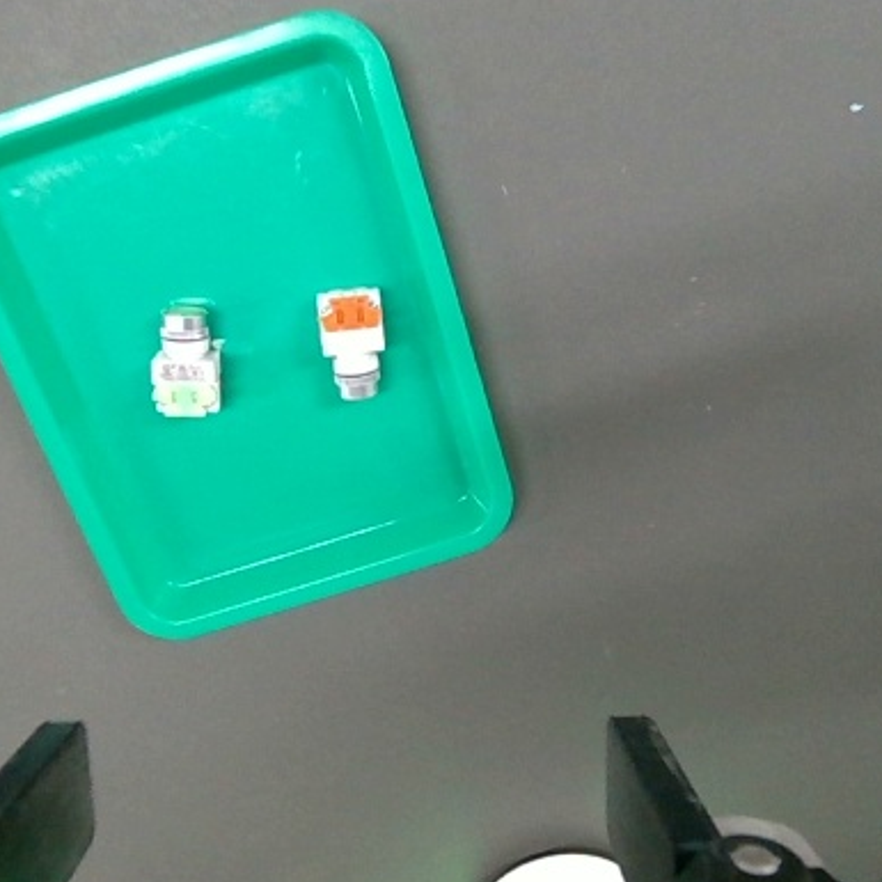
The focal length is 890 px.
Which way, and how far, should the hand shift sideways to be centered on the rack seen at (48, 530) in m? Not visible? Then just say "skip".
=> skip
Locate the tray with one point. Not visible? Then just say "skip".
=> (287, 182)
